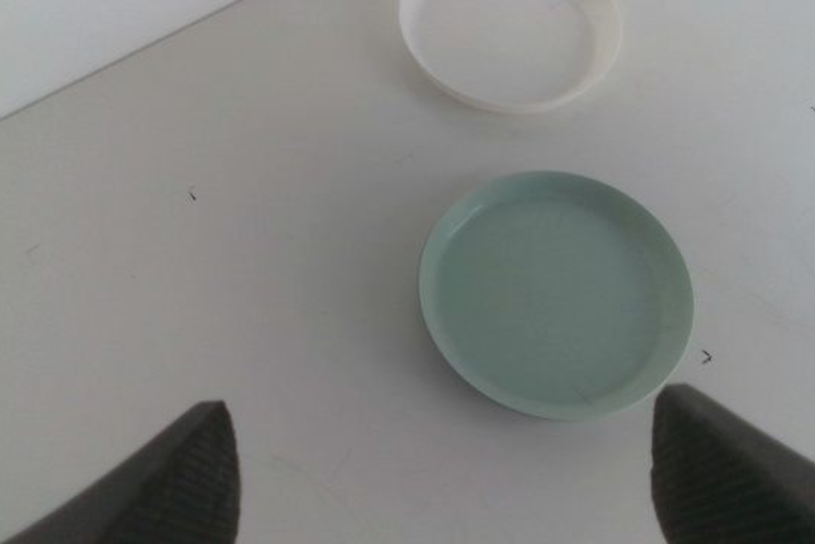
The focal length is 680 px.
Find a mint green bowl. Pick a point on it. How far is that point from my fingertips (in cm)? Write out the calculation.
Where the fingertips would meet: pixel (449, 450), depth: about 11.9 cm
Mint green bowl: pixel (556, 286), depth: about 48.9 cm
Ahead = object depth - fingertip depth = 48.9 - 11.9 = 37.0 cm
Right of the fingertips: about 8.9 cm
Down from the fingertips: about -2.1 cm
Straight-line distance = sqrt(ahead^2 + right^2 + down^2) = sqrt(37.0^2 + 8.9^2 + (-2.1)^2) = 38.1 cm
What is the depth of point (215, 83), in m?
0.58
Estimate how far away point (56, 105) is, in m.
0.55
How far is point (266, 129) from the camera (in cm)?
55.9
